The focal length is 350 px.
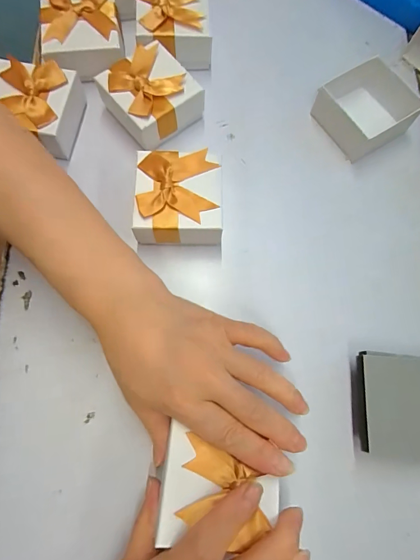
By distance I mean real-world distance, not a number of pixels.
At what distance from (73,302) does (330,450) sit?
21.2 centimetres

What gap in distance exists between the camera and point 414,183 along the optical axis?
12.38 inches

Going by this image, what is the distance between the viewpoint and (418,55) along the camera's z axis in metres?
0.361

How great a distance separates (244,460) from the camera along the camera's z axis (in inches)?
8.10

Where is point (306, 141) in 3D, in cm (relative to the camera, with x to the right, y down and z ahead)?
(9.4, -13.5, 33.6)

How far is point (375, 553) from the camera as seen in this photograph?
0.777 ft

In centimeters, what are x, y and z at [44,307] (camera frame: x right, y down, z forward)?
(-13.5, 2.2, 28.2)

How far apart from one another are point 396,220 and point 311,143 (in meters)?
0.108

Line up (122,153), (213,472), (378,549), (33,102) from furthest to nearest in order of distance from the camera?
(122,153) > (33,102) > (378,549) > (213,472)

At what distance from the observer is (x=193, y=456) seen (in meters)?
0.209

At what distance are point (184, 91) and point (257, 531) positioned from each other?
0.326 meters

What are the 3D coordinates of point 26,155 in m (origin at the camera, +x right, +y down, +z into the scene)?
(-0.114, -0.077, 0.214)

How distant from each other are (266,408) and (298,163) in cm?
22.8

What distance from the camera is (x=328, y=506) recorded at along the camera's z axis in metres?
0.249

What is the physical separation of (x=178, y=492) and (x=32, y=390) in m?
0.137

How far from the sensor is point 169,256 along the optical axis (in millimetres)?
296

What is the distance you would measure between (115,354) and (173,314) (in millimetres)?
43

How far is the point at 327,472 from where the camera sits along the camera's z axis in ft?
0.830

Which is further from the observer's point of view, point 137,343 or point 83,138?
point 83,138

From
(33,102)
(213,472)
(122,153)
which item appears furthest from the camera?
(122,153)

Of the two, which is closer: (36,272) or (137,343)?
(137,343)

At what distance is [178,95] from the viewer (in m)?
0.296

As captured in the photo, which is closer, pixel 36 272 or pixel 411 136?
pixel 36 272
